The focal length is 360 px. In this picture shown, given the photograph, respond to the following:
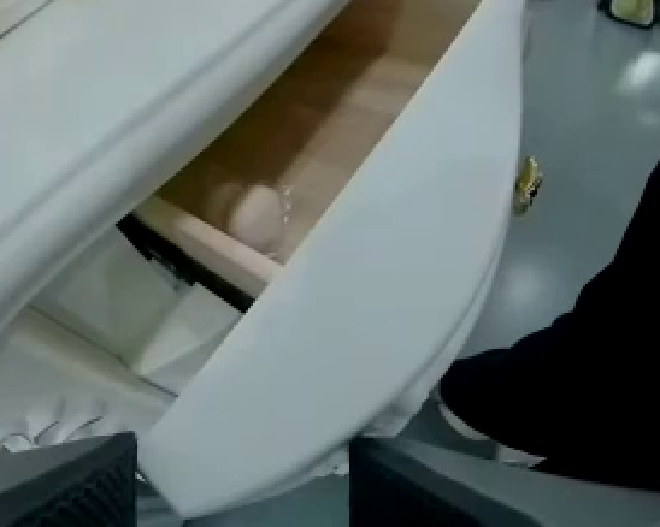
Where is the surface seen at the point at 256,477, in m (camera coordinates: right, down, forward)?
(-0.015, 0.049, 0.075)

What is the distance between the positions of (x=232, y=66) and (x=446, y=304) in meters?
0.110

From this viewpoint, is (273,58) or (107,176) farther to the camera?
(273,58)

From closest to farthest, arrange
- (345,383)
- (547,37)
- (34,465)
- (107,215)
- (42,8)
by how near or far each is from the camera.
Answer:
(34,465)
(345,383)
(107,215)
(42,8)
(547,37)

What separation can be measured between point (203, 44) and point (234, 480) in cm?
14.6

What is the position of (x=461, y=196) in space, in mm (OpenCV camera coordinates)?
(39, -20, 109)

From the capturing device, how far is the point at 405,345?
90 millimetres

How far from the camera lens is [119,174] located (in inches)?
4.05

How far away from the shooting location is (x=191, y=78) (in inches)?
4.46

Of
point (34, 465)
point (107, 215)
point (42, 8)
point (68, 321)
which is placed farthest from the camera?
point (42, 8)

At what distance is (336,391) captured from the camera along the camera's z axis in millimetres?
84

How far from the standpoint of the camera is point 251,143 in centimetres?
29.1

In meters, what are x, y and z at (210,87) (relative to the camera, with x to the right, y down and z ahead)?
(-0.041, -0.064, 0.118)

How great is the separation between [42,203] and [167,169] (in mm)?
46

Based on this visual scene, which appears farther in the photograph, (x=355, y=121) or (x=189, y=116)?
(x=355, y=121)

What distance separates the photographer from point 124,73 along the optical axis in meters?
0.120

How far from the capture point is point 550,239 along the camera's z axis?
101.6 cm

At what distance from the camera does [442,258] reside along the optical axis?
0.101 meters

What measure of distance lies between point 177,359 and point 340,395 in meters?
0.180

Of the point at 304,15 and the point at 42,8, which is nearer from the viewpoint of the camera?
the point at 304,15

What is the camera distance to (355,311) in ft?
0.302

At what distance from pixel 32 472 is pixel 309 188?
236 mm

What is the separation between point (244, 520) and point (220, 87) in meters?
0.806
